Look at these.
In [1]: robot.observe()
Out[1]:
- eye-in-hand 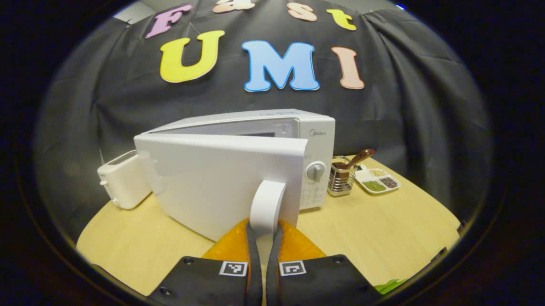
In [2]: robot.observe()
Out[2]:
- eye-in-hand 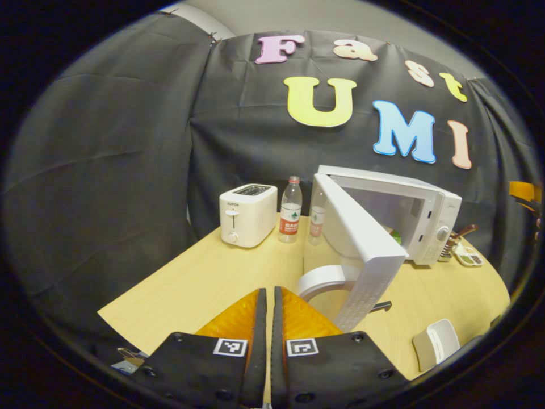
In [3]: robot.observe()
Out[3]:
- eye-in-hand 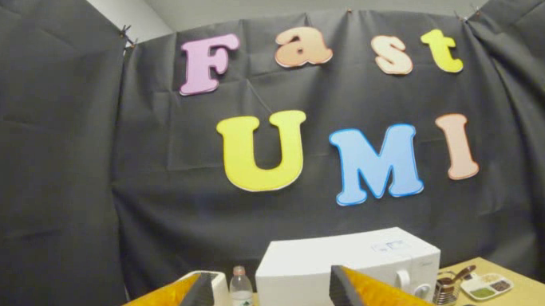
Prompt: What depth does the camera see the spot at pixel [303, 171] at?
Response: ~0.937 m

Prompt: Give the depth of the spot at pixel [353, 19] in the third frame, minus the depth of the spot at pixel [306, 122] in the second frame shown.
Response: 0.383 m

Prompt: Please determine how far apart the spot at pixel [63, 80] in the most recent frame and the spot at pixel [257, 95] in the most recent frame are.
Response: ~0.831 m

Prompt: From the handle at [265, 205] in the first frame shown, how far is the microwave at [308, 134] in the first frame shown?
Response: ~0.203 m

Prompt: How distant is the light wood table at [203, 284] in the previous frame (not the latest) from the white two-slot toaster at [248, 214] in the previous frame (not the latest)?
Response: ~0.243 m

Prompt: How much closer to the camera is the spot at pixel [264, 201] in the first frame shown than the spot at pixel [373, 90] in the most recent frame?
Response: 0.886 m

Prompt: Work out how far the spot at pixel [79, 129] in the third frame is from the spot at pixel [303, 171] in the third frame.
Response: ~0.909 m

